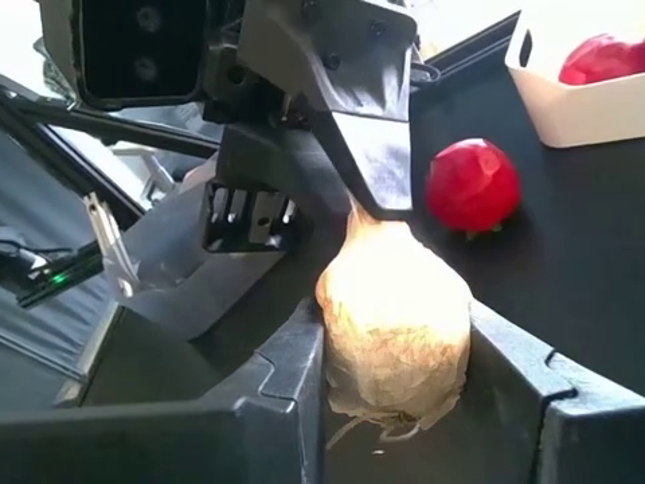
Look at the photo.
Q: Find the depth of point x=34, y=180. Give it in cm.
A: approximately 213.7 centimeters
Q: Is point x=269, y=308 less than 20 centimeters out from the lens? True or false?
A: false
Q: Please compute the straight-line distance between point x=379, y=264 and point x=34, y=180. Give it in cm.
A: approximately 245.5 centimeters
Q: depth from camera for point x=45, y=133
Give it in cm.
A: approximately 53.7 centimeters
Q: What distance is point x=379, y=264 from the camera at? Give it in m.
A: approximately 0.104 meters
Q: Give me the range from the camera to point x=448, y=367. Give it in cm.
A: approximately 9.0 centimeters
